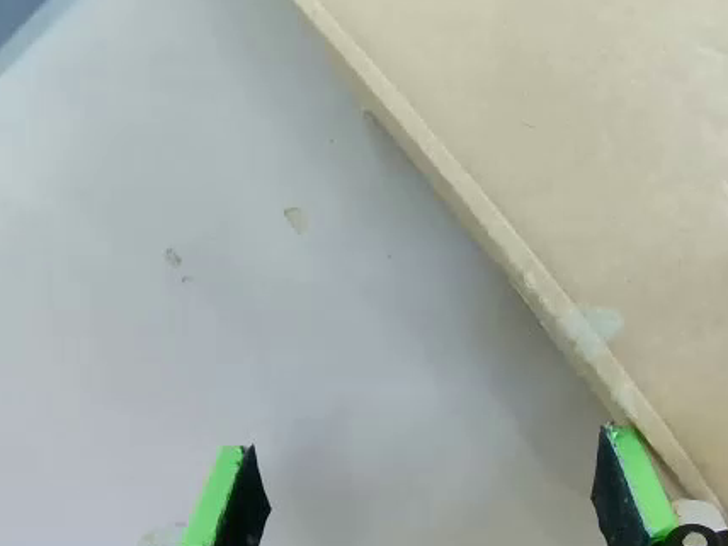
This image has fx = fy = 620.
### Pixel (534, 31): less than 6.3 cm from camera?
No

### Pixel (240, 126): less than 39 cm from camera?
Yes

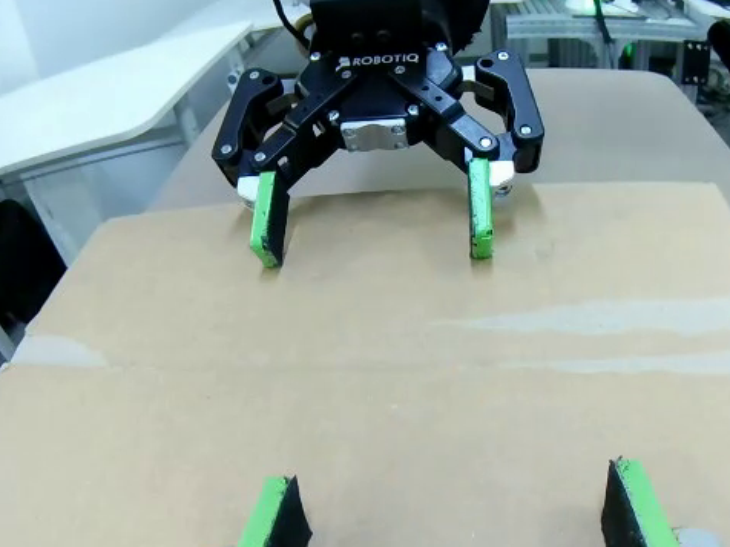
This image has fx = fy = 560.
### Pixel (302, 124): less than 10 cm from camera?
No

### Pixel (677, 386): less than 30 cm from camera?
Yes

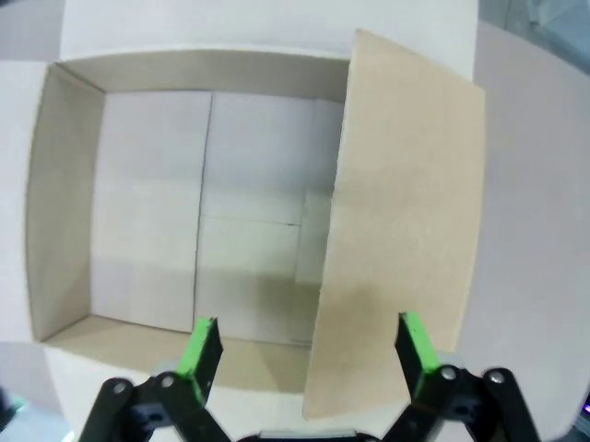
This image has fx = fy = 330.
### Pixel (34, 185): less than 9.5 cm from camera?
No

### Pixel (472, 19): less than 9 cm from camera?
No

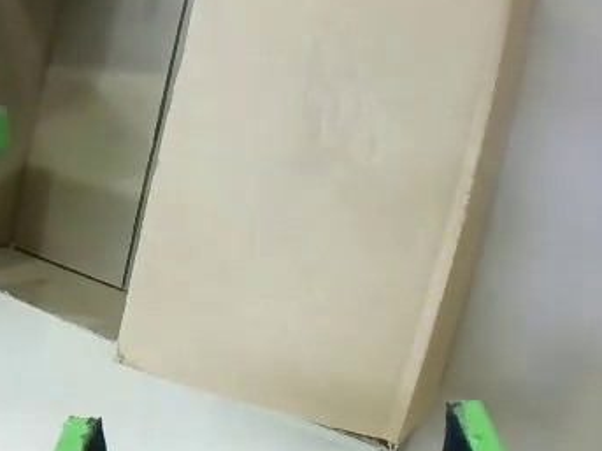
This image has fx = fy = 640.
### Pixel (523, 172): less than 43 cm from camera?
Yes

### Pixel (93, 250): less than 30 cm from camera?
No

